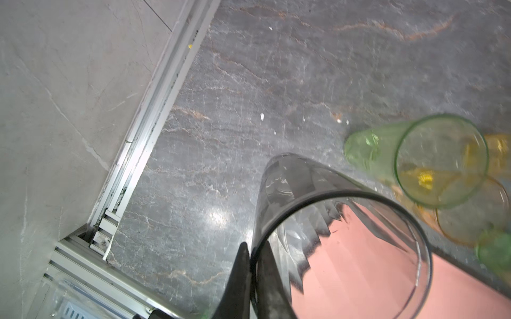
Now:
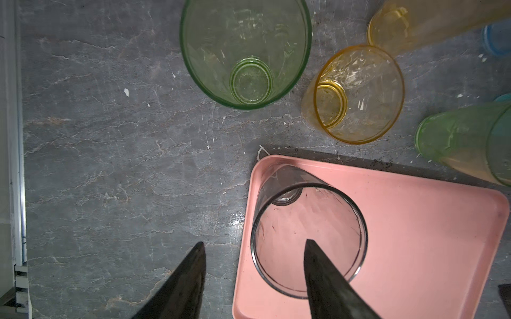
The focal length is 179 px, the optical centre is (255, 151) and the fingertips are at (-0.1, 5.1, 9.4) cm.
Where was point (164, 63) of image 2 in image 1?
[300, 107]
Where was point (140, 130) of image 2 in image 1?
[260, 148]
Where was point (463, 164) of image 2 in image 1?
out of view
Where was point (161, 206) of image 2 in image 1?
[250, 213]
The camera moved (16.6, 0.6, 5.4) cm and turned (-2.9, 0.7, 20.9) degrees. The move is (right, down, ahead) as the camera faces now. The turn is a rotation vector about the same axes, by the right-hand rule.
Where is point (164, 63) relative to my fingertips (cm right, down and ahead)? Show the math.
Match in image 1: (300, 107)
Lens distortion: small
Without the rotation = (300, 107) rotated by (2.9, -0.7, -20.9) degrees = (278, 85)
Parallax in x = 278 - 164 = 114 px
Pixels from centre = 278 - 255 = 23 px
Depth = (focal length * move right - pixels from centre * move ahead) / parallax = (179 * 16.6 - 23 * 5.4) / 114 = (2971.4 - 124.2) / 114 = 2847.2 / 114 = 25.0 cm
Right of the camera ~ -12.8 cm
Down from the camera ~ -11.5 cm
Offset = (right, down, depth) - fingertips = (-12.8, -11.5, 25.0) - (-0.1, 5.1, 9.4) = (-12.7, -16.6, 15.6) cm
Between the fingers? no
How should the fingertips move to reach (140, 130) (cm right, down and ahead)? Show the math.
Match in image 1: (260, 148)
Lens distortion: small
Without the rotation = (260, 148) rotated by (2.9, -0.7, -20.9) degrees = (255, 138)
Parallax in x = 255 - 140 = 115 px
Pixels from centre = 255 - 255 = 0 px
Depth = (focal length * move right - pixels from centre * move ahead) / parallax = (179 * 16.6 - 0 * 5.4) / 115 = (2971.4 - 0) / 115 = 2971.4 / 115 = 25.8 cm
Right of the camera ~ -16.6 cm
Down from the camera ~ -2.8 cm
Offset = (right, down, depth) - fingertips = (-16.6, -2.8, 25.8) - (-0.1, 5.1, 9.4) = (-16.5, -7.9, 16.4) cm
Between the fingers? no
